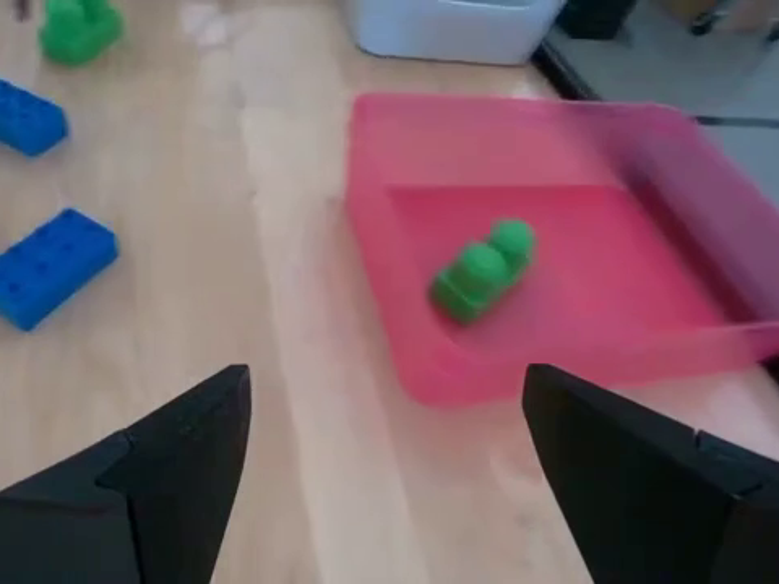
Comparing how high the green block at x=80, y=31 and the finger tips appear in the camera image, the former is higher.
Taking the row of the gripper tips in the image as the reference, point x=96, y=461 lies below it.
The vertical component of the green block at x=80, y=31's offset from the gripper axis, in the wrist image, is 3.9 in up.
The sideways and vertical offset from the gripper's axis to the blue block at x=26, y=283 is 6.0 in left and 0.9 in down.
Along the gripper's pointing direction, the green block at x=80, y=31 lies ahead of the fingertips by 12.3 in.
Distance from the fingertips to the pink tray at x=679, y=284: 12.8 in.
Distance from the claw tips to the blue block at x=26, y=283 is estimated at 8.0 in.
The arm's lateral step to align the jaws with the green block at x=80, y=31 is 7.5 in left.
